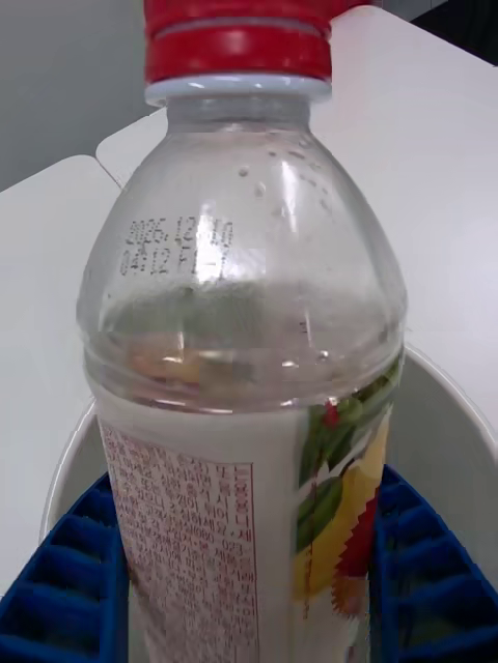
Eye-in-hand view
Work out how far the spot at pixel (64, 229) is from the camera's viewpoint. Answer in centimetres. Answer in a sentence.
The distance between the lens and the spot at pixel (64, 229) is 56.9 centimetres.
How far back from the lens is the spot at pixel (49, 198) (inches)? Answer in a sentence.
In camera coordinates, the spot at pixel (49, 198) has a depth of 23.6 inches.
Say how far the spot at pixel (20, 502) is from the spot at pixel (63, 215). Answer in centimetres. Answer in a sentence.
As the crow flies, the spot at pixel (20, 502) to the spot at pixel (63, 215) is 38.4 centimetres.
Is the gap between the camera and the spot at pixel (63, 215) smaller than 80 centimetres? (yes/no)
Yes
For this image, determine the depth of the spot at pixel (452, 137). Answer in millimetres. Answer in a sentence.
Relative to the camera, the spot at pixel (452, 137) sits at a depth of 582 millimetres.
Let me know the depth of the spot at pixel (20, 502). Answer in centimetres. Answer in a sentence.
Relative to the camera, the spot at pixel (20, 502) sits at a depth of 40.2 centimetres.
